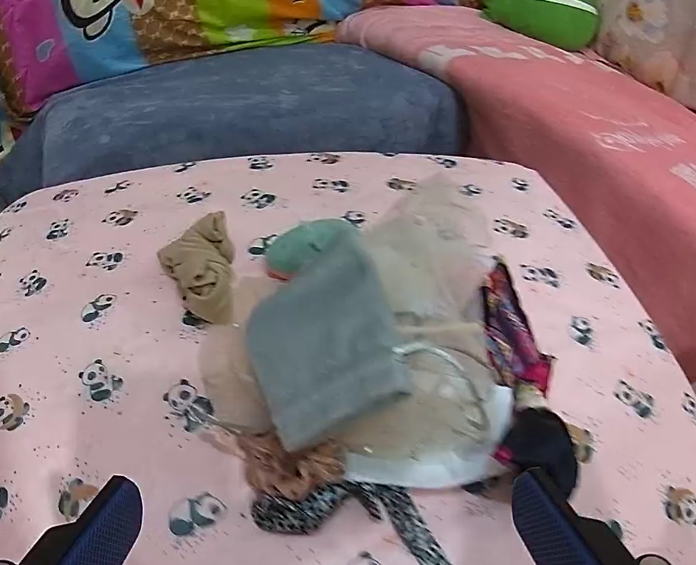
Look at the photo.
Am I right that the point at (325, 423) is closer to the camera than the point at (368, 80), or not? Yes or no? yes
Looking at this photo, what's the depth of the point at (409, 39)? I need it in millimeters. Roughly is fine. 870 mm
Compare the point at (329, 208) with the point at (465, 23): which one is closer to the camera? the point at (329, 208)
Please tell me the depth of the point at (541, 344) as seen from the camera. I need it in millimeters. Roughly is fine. 320 mm
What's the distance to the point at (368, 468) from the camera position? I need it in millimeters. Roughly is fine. 221 mm
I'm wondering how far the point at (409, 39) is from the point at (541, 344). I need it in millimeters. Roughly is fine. 791 mm
